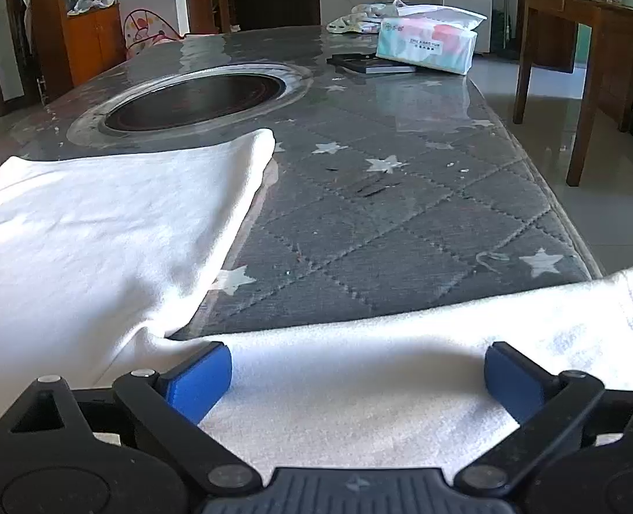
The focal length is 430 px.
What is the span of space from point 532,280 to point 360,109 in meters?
0.268

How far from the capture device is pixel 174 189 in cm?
28.5

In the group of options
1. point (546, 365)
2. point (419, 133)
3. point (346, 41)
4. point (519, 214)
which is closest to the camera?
point (546, 365)

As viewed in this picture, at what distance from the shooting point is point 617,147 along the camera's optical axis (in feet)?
6.159

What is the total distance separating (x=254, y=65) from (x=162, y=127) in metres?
0.260

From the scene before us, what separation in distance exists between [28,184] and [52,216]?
0.087m

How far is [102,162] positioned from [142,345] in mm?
255

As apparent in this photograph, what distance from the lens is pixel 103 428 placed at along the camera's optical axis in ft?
0.269

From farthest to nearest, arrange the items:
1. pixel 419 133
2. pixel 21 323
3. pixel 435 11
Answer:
pixel 435 11 > pixel 419 133 > pixel 21 323

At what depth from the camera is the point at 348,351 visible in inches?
6.43

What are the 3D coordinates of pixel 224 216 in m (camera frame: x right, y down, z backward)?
(-0.053, -0.023, -0.244)

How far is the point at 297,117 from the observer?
39.6cm

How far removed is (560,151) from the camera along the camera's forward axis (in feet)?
6.032

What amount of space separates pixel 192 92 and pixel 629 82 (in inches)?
100.03

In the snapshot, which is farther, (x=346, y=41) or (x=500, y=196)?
(x=346, y=41)

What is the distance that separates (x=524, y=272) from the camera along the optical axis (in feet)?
0.649

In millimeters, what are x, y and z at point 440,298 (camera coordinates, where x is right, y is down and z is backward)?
(56, 19, -191)

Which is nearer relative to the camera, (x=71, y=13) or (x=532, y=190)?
(x=532, y=190)

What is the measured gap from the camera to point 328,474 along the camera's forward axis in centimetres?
5.7

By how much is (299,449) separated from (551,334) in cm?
11.0

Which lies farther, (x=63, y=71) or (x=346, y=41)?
(x=63, y=71)

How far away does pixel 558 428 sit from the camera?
0.209 ft

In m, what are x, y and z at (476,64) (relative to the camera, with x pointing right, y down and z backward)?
(1.344, -1.658, -3.257)
